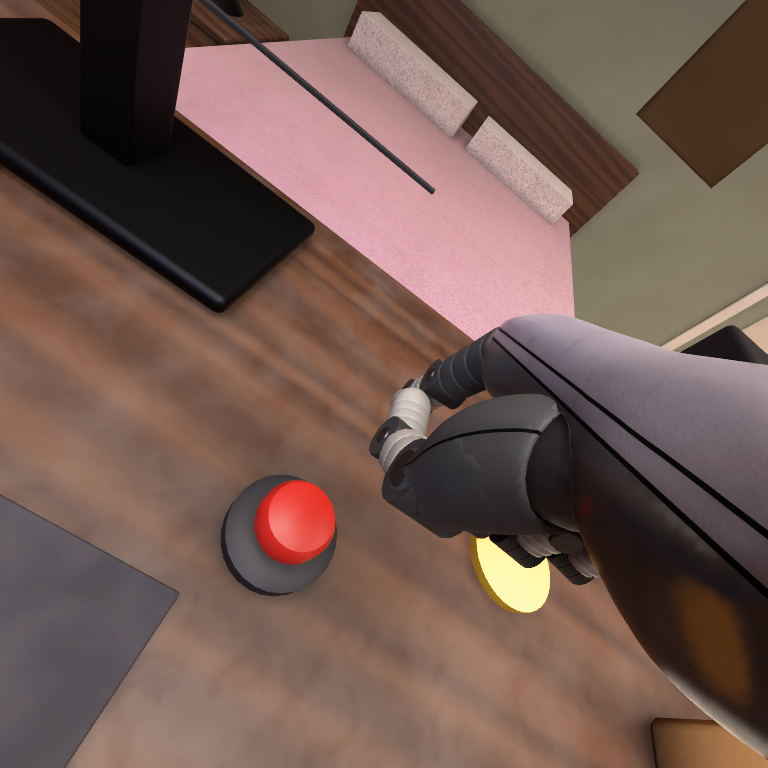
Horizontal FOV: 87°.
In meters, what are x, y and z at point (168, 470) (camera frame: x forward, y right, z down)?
(0.235, -0.126, 0.051)

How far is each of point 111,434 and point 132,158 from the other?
0.229 metres

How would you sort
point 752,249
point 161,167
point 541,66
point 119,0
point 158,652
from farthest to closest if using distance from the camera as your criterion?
1. point 752,249
2. point 541,66
3. point 161,167
4. point 119,0
5. point 158,652

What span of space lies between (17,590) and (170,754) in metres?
0.098

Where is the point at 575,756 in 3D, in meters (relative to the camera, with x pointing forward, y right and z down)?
(0.275, 0.131, 0.254)

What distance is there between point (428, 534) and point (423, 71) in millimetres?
1903

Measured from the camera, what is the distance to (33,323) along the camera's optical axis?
0.239 m

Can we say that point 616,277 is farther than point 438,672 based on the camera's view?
Yes

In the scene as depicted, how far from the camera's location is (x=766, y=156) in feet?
5.791

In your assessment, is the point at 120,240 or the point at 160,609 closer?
the point at 160,609

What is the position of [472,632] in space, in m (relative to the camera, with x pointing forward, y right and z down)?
(0.283, 0.062, 0.175)

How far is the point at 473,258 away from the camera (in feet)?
3.956

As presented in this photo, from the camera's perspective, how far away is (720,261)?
2.071 m

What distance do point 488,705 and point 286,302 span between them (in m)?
0.335

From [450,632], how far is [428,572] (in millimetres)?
39

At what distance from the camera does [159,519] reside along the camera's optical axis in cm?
22.0

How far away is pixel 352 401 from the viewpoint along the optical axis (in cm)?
33.8

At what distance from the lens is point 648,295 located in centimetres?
228.4

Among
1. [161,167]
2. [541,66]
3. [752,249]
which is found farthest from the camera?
[752,249]

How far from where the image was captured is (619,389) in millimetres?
64

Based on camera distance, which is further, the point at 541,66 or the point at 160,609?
the point at 541,66

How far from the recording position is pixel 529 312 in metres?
1.212

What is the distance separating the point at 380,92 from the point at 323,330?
5.330 ft
